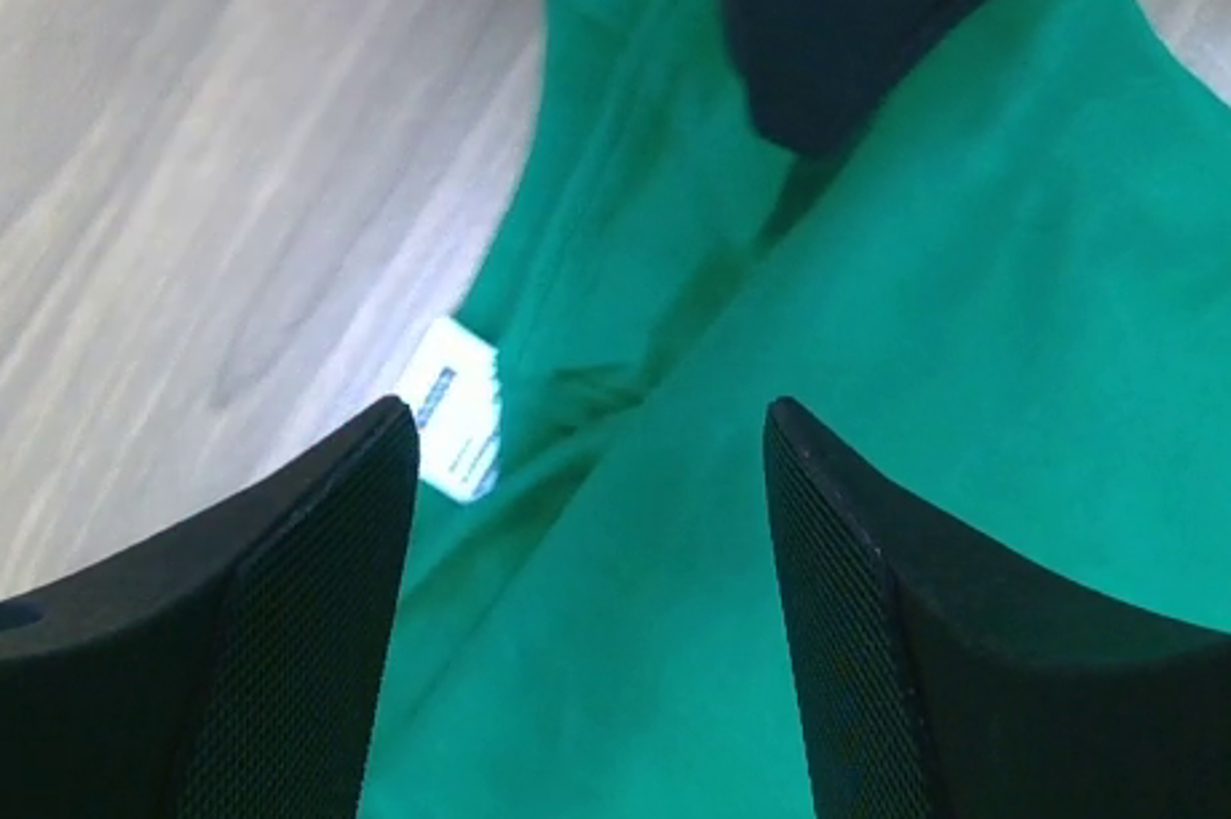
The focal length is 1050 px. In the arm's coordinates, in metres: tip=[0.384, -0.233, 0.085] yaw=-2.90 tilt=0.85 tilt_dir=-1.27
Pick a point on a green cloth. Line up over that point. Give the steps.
Green cloth: at (1077, 303)
Spot straight below the gripper: (619, 358)
Gap right in the image ≈ 0.086 m
Gap up in the image ≈ 0.011 m
Image right, in the arm's axes = (cos(yaw), sin(yaw)) = (cos(-2.90), sin(-2.90)) = (-0.971, -0.239)
Image up, in the arm's axes = (-sin(yaw), cos(yaw)) = (0.239, -0.971)
Move = gap right × image right + gap up × image up = 0.086 × (-0.971, -0.239) + 0.011 × (0.239, -0.971) = (-0.081, -0.031) m
New position = tip + move = (0.384, -0.233) + (-0.081, -0.031) = (0.303, -0.264) m
Distance to move = √((-0.081)² + (-0.031)²) = 0.087 m
Lined up to begin with (within 0.02 m)? 0.087 ≥ 0.02, so no
